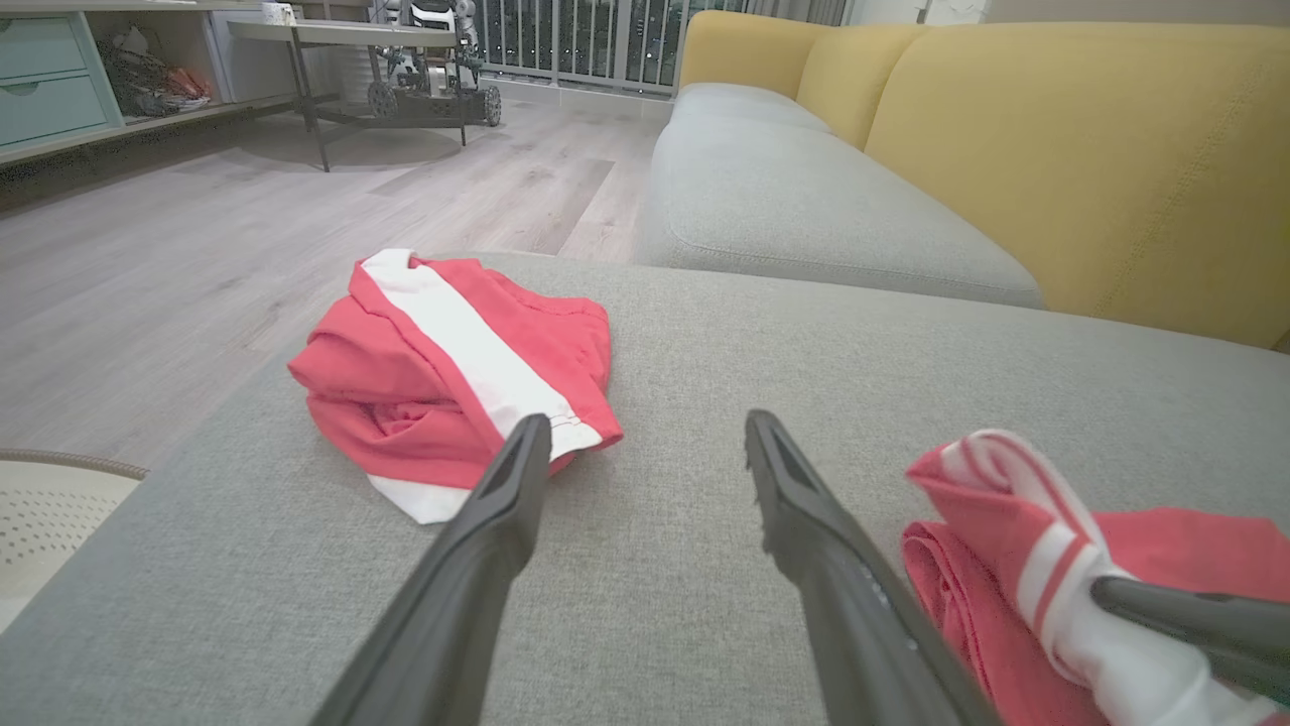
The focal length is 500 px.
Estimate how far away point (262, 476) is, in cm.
23.9
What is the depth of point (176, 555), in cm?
20.4
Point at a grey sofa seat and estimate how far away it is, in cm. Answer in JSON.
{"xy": [199, 621], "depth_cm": 18.1}
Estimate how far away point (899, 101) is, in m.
1.284
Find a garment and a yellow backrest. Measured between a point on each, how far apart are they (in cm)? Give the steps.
Garment: pixel (445, 354), depth ≈ 23.7 cm
Yellow backrest: pixel (1090, 134), depth ≈ 66.7 cm
Gap across the image ≈ 79.1 cm
Depth gap = 66.7 - 23.7 = 43.0 cm
Straight-line distance = sqrt(gap across the image^2 + depth gap^2) = sqrt(79.1^2 + 43.0^2) = 90.0 cm
